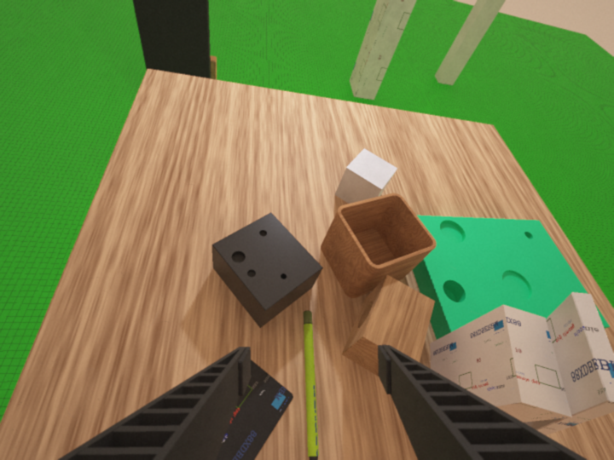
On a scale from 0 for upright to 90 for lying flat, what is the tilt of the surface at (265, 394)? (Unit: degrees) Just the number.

90

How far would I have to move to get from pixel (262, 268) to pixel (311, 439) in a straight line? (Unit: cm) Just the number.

12.7

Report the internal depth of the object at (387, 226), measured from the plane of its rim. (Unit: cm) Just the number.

5.8

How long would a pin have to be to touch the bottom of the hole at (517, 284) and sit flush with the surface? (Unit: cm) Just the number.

0.4

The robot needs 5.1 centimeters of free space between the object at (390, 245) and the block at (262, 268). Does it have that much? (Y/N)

N

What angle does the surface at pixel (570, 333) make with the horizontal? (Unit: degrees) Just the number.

68

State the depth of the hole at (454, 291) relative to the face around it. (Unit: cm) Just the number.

1.6

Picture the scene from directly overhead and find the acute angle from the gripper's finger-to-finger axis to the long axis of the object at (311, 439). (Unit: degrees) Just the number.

88

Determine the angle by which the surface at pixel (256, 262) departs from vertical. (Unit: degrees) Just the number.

90

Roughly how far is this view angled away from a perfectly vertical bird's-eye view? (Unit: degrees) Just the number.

37

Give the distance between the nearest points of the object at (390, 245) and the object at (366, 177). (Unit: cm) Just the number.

1.9

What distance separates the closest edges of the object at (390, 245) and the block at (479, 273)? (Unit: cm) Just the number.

1.0

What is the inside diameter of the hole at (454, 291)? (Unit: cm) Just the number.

2.3

